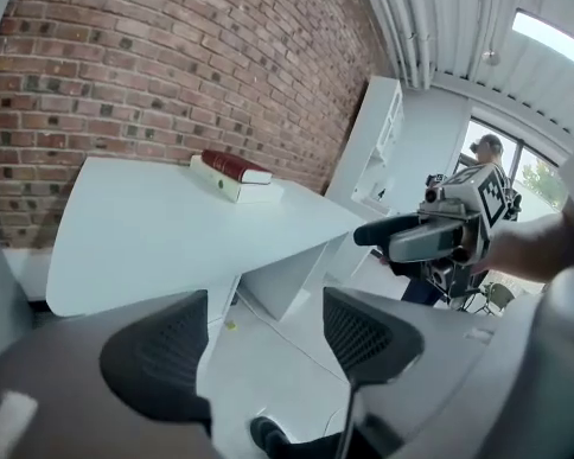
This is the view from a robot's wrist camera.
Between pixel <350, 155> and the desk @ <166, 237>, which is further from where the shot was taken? Pixel <350, 155>
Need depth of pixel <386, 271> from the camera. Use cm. Approximately 243.5 cm
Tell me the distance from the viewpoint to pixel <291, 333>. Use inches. Approximately 41.0 in
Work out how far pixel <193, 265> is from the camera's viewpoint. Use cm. Approximately 25.5 cm
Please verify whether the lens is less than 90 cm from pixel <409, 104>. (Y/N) N
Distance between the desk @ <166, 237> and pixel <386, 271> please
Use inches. Approximately 109.1 in
